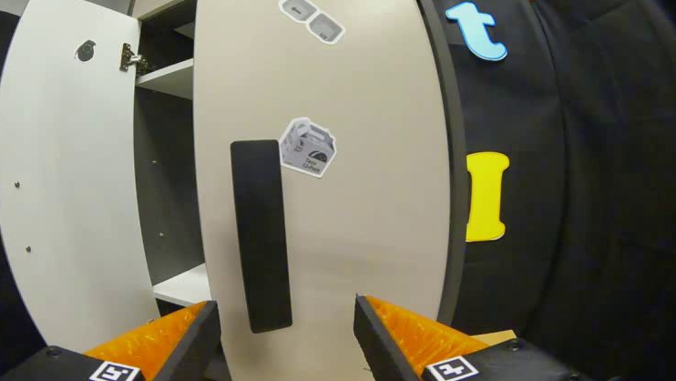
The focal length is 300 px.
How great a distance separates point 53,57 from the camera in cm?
22.4

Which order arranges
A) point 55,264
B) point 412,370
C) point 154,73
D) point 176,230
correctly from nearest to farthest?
1. point 412,370
2. point 55,264
3. point 154,73
4. point 176,230

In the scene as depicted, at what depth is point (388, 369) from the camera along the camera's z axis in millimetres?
93

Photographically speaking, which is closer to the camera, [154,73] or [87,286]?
[87,286]

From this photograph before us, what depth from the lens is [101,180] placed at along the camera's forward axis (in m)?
0.351

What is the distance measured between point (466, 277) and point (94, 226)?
1070mm

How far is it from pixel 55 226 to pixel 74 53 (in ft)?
1.010

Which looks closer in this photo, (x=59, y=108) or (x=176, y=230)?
(x=59, y=108)

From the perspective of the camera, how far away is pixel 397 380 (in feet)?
0.270

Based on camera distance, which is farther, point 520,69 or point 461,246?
point 520,69

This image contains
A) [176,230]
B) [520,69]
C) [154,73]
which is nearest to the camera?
[154,73]

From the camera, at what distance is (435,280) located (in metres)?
0.307

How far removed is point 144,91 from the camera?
43.2 cm

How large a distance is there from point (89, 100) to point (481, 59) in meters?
1.151

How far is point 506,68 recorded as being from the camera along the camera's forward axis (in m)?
0.867

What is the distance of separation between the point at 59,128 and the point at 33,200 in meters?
0.127

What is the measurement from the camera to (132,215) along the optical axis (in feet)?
1.371

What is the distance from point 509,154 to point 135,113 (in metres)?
1.071

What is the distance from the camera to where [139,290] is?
16.65 inches

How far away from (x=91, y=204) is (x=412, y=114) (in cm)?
47.3

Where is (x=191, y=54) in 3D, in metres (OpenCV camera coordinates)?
(-0.330, -0.364, 0.551)

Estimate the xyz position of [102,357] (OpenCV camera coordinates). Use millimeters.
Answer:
(-81, 75, 64)

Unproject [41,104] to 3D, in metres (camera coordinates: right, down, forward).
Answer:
(-0.397, -0.130, 0.225)
